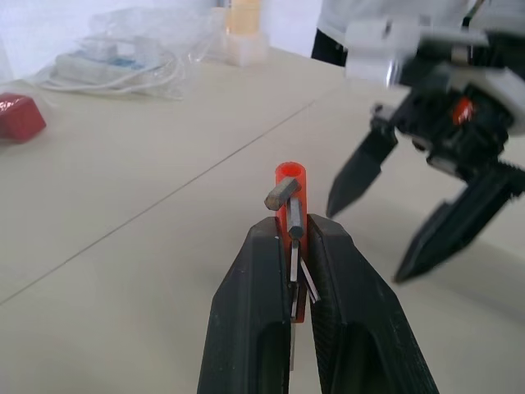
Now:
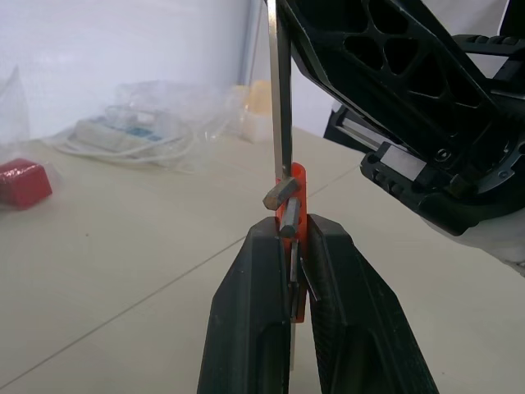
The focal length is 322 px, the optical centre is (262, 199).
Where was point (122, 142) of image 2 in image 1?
[106, 74]
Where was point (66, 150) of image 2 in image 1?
[50, 87]
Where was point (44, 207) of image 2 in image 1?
[40, 140]
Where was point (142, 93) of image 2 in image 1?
[118, 22]
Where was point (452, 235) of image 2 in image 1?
moved
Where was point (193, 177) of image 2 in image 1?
[181, 102]
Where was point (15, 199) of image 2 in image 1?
[11, 135]
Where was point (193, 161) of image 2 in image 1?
[179, 87]
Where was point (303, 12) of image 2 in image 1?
moved
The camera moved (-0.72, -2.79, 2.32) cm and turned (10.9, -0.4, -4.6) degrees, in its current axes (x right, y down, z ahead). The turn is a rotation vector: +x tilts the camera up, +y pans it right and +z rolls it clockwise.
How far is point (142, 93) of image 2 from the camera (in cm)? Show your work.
Same point in image 1: (118, 22)
Lens distortion: small
Corrected for the turn = (118, 22) rotated by (-10.9, 0.4, 4.6) degrees = (143, 86)
Disparity in y = 86 - 93 = -7 px, too small to triangulate
Estimated depth: about 65.7 cm
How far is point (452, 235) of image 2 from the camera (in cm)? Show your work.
Same point in image 1: it moved, so can't triangulate
Estimated depth: about 10.7 cm
